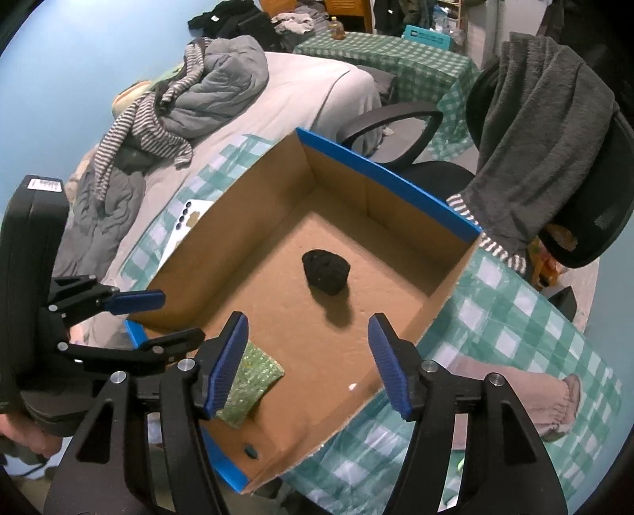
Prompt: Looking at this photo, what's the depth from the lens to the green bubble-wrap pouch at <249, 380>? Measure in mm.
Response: 264 mm from the camera.

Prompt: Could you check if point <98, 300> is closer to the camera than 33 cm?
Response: yes

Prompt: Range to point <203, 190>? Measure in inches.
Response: I'd say 16.2 in.

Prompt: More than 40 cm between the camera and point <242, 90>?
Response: yes

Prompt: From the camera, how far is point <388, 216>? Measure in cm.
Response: It's roughly 26.8 cm from the lens.

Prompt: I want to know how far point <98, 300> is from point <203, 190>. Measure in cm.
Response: Straight line: 32.1 cm.

